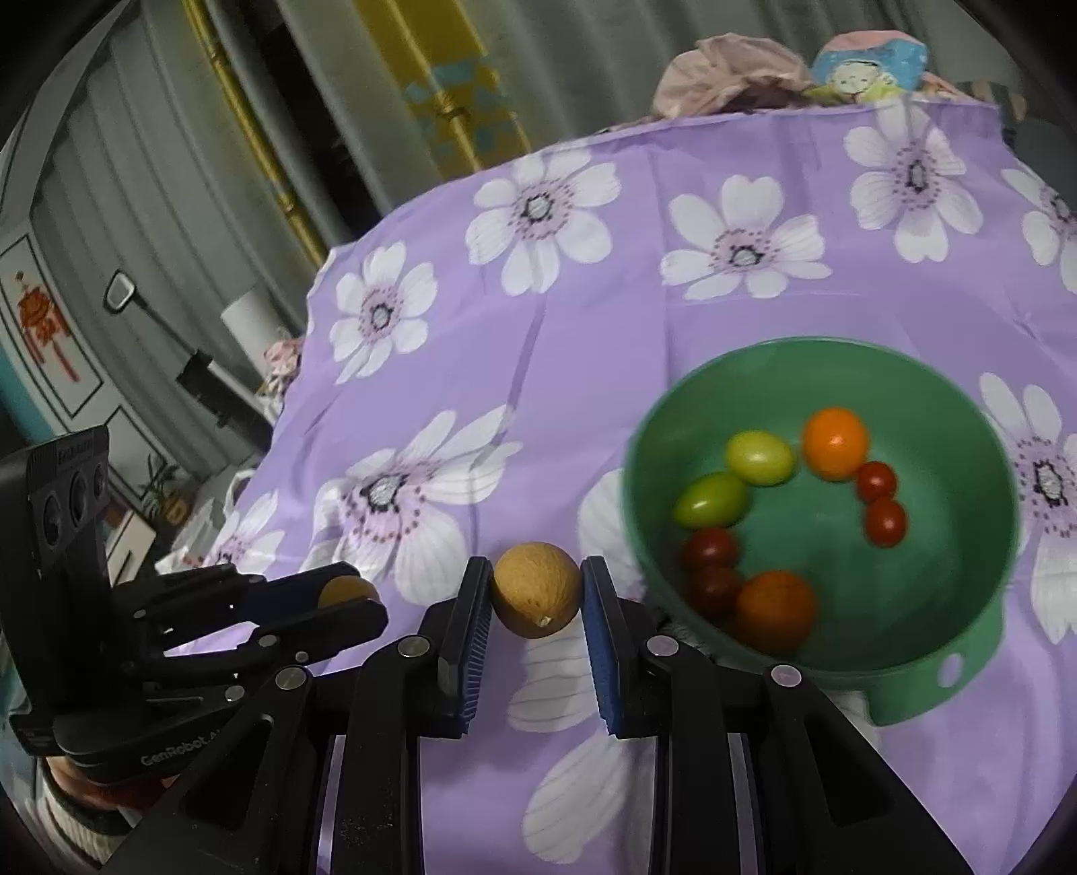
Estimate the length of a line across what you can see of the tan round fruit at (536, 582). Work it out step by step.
True size ≈ 2.7 cm
Endpoints: (536, 542), (536, 639)
Apparent size = 639 - 542 = 97 px
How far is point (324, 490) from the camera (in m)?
0.39
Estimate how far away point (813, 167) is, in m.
0.36
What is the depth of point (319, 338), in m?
0.70
